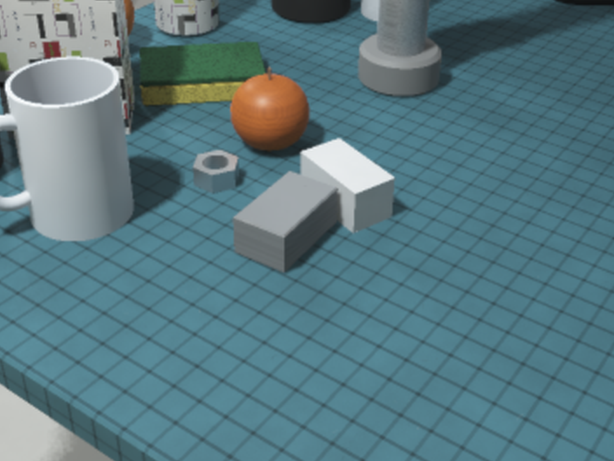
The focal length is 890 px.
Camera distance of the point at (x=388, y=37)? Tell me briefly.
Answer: Maybe 800 mm.
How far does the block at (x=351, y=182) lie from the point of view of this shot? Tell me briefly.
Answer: 639 mm, roughly.
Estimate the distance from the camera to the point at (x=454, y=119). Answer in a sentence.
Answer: It's roughly 784 mm from the lens.
